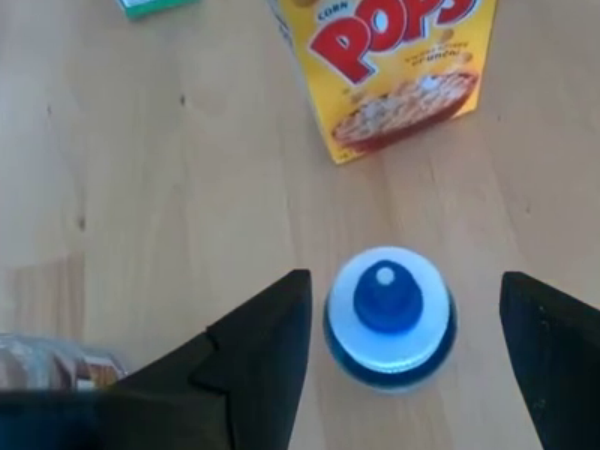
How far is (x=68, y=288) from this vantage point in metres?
0.230

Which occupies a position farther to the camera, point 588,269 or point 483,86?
point 483,86

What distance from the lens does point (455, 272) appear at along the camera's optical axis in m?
0.199

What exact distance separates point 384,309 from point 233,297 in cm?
12.1

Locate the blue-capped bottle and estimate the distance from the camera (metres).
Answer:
(390, 315), 0.102 metres

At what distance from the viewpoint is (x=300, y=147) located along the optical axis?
0.233 meters

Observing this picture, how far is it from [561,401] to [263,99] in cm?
20.2

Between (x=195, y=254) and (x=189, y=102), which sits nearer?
(x=195, y=254)

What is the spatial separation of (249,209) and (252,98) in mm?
60

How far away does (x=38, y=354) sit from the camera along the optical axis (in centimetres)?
17.0

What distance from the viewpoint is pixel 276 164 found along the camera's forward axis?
23.2 cm

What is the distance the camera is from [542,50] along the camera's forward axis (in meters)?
0.227

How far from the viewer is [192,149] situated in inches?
9.57

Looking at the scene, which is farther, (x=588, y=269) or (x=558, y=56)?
(x=558, y=56)

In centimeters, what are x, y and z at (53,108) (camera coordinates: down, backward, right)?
(-6.0, -26.7, -12.6)

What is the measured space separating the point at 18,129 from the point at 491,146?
0.775 ft

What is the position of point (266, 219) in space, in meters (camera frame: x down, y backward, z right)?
(-0.003, -0.223, -0.014)

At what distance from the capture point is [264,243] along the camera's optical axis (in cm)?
21.9
